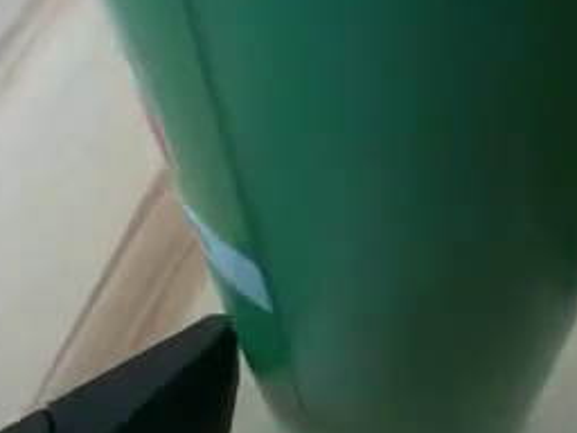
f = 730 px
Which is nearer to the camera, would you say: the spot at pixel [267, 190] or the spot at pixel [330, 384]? the spot at pixel [267, 190]
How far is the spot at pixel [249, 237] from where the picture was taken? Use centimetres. 7.1 centimetres
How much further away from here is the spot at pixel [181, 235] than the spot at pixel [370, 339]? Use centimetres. 7.9 centimetres
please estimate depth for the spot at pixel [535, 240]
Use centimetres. 6.6 centimetres
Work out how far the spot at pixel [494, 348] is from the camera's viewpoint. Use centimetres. 8.1 centimetres
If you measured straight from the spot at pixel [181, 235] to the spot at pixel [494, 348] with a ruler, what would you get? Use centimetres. 8.9 centimetres
